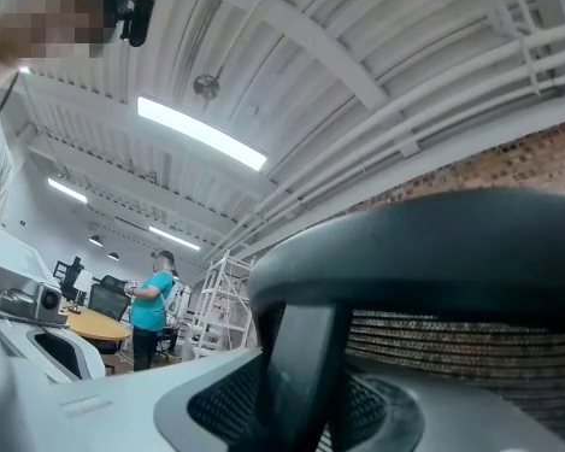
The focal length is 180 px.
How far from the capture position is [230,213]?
3506 mm

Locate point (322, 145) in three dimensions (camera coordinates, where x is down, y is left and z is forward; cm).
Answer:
(-86.5, -41.0, 188.3)

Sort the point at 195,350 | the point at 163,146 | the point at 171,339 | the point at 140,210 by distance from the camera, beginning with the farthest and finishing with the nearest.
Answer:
the point at 140,210 > the point at 171,339 > the point at 163,146 > the point at 195,350

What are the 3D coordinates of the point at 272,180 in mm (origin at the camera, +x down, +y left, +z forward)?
(-629, 132, 2511)

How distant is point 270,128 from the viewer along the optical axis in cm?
184.4

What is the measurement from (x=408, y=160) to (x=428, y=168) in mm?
216

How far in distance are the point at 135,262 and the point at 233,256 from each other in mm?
3006

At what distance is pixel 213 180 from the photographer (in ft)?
8.979

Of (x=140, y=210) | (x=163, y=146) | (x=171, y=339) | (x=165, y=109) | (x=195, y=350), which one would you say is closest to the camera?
(x=165, y=109)

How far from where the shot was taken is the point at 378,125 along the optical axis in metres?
1.484

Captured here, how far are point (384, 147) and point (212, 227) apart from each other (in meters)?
3.104

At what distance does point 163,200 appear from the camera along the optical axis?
3.078 meters

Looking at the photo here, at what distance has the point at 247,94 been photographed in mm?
1569

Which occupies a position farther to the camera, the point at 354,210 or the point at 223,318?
the point at 223,318

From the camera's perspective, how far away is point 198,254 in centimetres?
487.9

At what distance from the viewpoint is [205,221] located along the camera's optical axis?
3421mm

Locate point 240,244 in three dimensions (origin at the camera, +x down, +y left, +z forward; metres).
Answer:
(0.350, 0.848, 3.603)

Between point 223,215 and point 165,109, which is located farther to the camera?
point 223,215

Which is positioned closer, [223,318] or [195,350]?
[195,350]

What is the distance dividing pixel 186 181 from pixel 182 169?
281 millimetres

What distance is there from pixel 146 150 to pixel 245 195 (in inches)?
66.02

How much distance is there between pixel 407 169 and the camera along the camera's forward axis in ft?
4.344

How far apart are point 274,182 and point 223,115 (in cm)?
106.1
